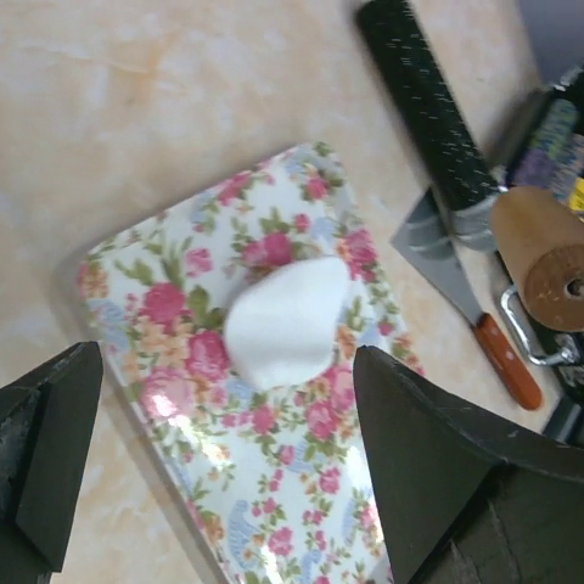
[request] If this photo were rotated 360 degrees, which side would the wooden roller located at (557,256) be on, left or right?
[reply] Right.
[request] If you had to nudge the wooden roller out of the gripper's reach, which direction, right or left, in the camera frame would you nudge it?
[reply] Right.
